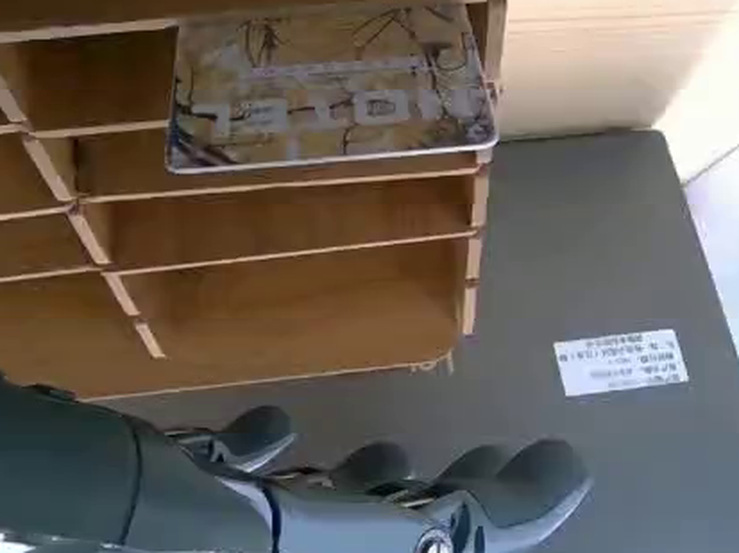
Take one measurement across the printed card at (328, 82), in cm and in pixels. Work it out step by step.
Physical span ≈ 5.2 cm
Edge pixels: (172, 96), (480, 70)
Span in pixels = √((480 − 172)² + (96 − 70)²) = 309 px
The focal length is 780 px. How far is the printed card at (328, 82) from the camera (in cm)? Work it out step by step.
Depth = focal length × physical span / span in pixels = 780 × 5.2 / 309 = 13.1 cm
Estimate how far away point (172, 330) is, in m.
0.24
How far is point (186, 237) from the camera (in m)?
0.20
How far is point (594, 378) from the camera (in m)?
0.38
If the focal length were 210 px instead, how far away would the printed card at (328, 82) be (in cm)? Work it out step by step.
Depth = focal length × physical span / span in pixels = 210 × 5.2 / 309 = 3.5 cm
